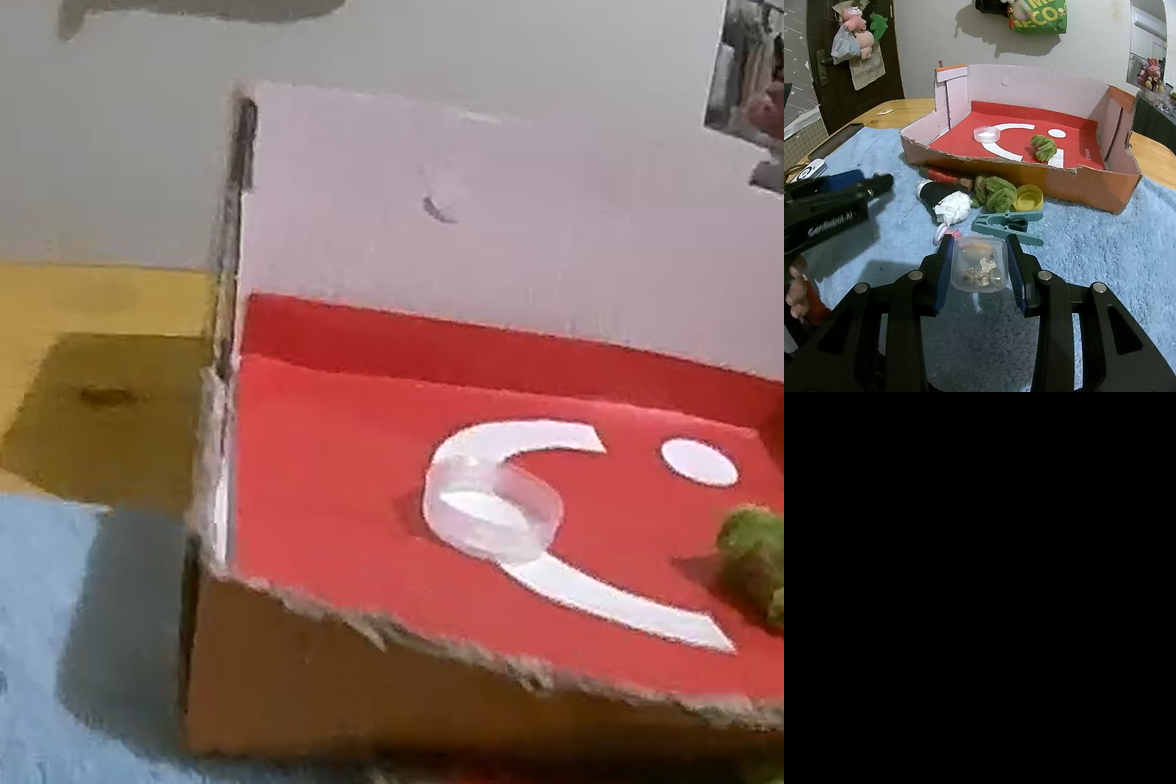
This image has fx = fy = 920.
How far into the scene is the spot at (149, 703), counting from the camera? No need to be exact.
7 in
what is distance of the spot at (615, 663) to the camera
No need to be exact.
9 in
Checking: how far is the spot at (775, 90) from my camera right now? No need to be exact.
50 in
What's the camera's distance to the spot at (20, 153)? No need to be exact.
45 in
What is the Euclidean distance between the spot at (20, 153) and the spot at (775, 90)? No need to be exact.
42 in
How much distance separates the camera from the spot at (385, 555)? No need to be exact.
10 in
quick check: the spot at (455, 624) or the spot at (580, 770) closer to cam?
The spot at (580, 770)
